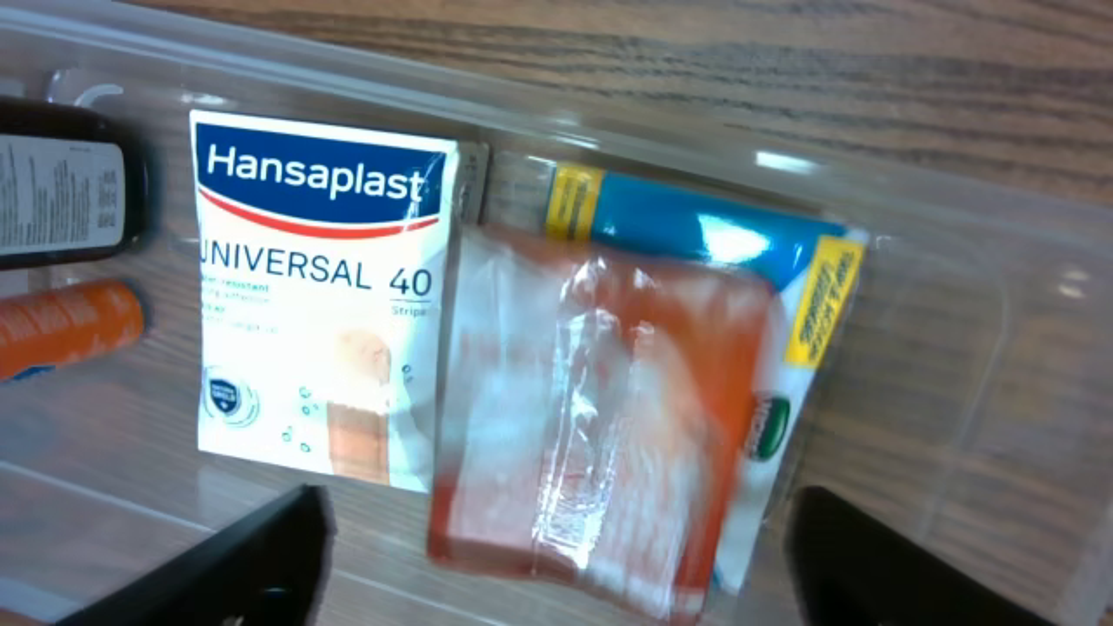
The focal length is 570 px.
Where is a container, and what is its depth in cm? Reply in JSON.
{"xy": [957, 432], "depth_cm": 18.0}
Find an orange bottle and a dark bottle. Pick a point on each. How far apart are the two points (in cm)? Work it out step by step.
Orange bottle: pixel (66, 324), depth: about 19.5 cm
Dark bottle: pixel (72, 157), depth: about 17.7 cm
Gap in the image plane: about 5.6 cm
Depth gap = 19.5 - 17.7 = 1.8 cm
Distance = sqrt(gap in the image plane^2 + depth gap^2) = sqrt(5.6^2 + 1.8^2) = 5.9 cm
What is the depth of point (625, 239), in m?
0.14
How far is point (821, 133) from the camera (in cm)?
16.9
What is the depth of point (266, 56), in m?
0.19
